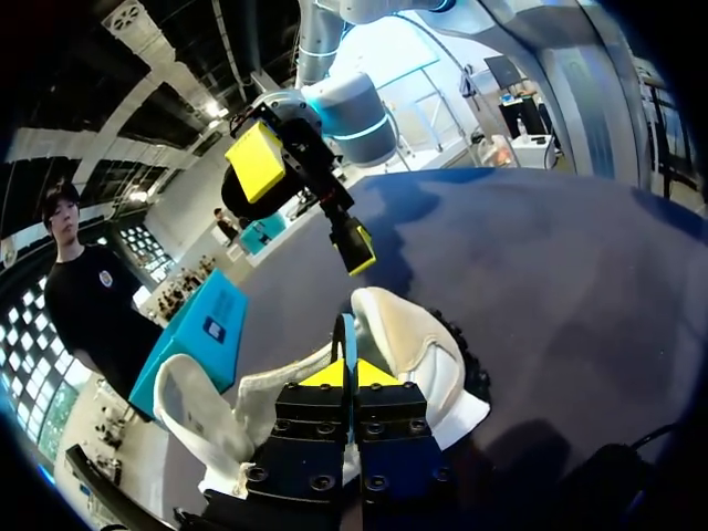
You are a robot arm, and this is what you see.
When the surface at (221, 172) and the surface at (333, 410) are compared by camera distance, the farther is the surface at (221, 172).
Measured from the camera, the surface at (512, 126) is 154.0cm away.
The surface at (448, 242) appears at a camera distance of 29.8cm.
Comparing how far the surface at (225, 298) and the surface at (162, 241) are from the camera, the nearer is the surface at (225, 298).
